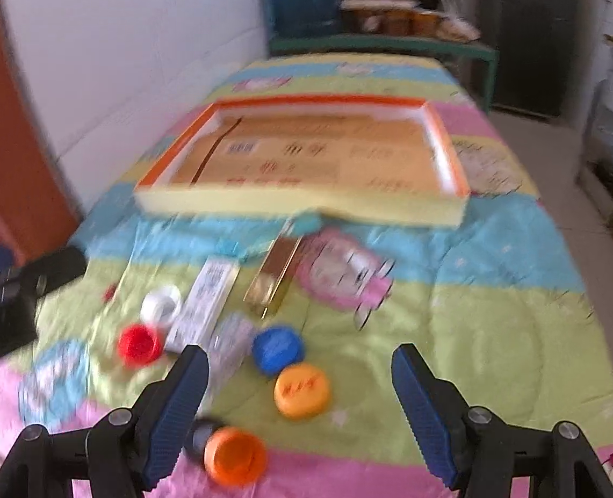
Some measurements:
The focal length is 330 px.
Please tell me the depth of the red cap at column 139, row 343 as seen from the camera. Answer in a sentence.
It's roughly 199 mm from the lens.

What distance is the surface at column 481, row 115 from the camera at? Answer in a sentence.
It's about 446 mm away.

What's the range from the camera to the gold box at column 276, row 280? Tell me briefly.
Close to 216 mm.

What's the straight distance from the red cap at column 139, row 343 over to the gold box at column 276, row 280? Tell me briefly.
About 105 mm, straight-line.

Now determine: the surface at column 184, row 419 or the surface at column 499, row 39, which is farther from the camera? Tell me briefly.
Farther: the surface at column 499, row 39

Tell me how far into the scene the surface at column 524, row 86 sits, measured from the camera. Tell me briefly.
Roughly 1630 mm.

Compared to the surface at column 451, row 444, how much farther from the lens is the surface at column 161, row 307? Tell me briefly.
Approximately 156 mm.

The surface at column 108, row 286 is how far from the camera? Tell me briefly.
Depth: 244 mm.

